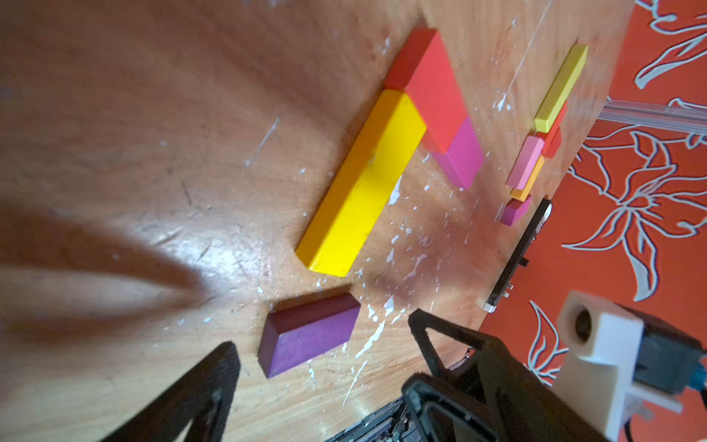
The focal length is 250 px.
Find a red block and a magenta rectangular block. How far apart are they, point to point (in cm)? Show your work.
Red block: at (421, 74), depth ≈ 11.5 cm
Magenta rectangular block: at (305, 330), depth ≈ 13.2 cm
Difference across the image ≈ 13.2 cm
Depth difference = 13.2 − 11.5 = 1.7 cm
Straight-line distance = √(difference across the image² + depth difference²) = √(13.2² + 1.7²) = 13.3 cm
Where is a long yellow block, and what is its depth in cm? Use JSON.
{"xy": [519, 195], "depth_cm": 34.4}
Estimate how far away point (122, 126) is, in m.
0.066
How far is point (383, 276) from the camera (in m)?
0.195
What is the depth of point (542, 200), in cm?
53.9
